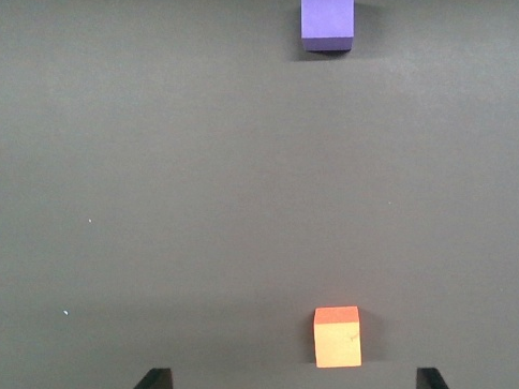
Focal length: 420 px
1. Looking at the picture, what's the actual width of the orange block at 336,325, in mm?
60mm
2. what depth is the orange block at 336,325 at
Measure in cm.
55.5cm
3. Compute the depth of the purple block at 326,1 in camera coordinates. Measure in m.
0.481m
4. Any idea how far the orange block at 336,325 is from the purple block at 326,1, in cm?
40.0cm
